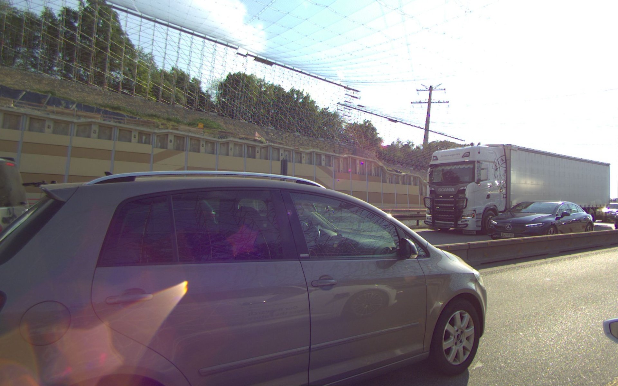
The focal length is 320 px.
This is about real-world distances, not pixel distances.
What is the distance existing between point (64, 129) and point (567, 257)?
179 ft

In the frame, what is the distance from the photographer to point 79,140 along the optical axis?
43.3m

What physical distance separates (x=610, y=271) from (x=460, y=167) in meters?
9.82

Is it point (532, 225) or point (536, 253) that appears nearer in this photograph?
point (536, 253)

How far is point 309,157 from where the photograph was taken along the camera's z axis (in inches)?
2562

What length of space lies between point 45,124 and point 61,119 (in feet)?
6.15

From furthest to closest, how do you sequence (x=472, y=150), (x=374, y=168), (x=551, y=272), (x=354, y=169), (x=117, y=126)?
(x=374, y=168) > (x=354, y=169) > (x=117, y=126) > (x=472, y=150) > (x=551, y=272)

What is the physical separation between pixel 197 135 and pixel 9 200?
54.6 metres

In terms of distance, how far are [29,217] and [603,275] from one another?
8.61 metres

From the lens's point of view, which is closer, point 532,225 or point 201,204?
point 201,204

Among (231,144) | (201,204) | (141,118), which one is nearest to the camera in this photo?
(201,204)

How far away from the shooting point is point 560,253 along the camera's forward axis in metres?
8.82

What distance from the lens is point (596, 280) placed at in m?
5.87

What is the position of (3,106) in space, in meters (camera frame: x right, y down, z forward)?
(-38.33, -10.56, 39.44)

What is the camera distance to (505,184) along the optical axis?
14.7 meters

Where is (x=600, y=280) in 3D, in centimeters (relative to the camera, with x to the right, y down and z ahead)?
(534, 152, 586)

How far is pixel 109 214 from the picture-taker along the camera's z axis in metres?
1.55

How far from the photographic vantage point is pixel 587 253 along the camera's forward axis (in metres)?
8.66

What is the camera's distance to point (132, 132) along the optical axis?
155ft

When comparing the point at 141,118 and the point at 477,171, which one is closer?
the point at 477,171

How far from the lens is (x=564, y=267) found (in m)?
6.97

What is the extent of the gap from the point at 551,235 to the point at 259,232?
9820 millimetres

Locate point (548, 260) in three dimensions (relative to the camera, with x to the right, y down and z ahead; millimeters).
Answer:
(5836, 1527, 7797)
